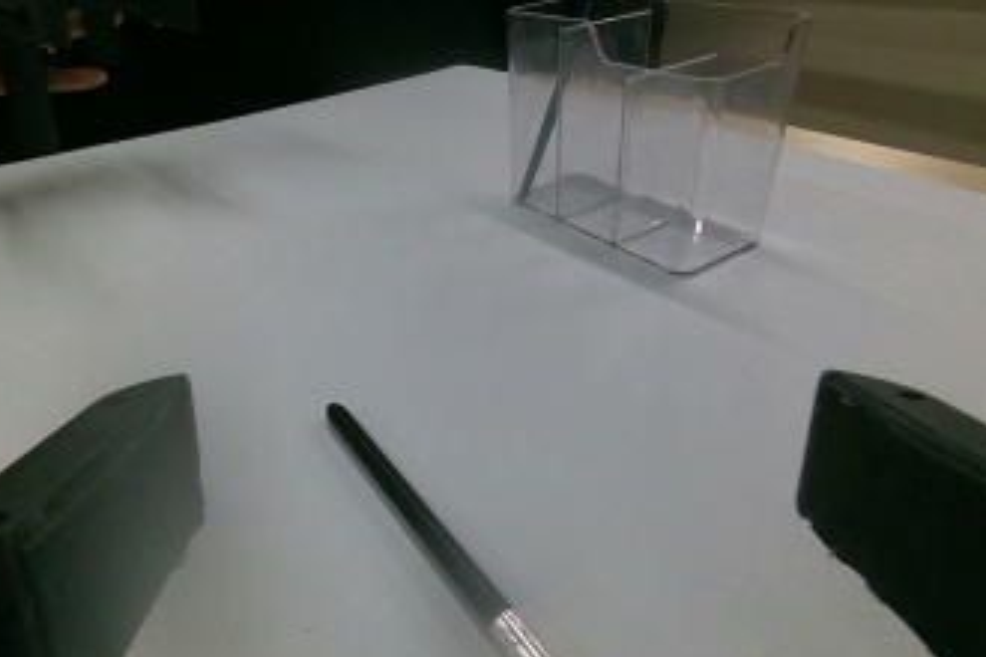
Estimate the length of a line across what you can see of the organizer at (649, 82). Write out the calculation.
Real size ≈ 13.1 cm
Edges: (512, 137), (781, 137)
Apparent size = 781 - 512 = 269 px
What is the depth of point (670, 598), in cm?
16.4
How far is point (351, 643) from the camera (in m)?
0.161
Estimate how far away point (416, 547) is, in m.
0.184
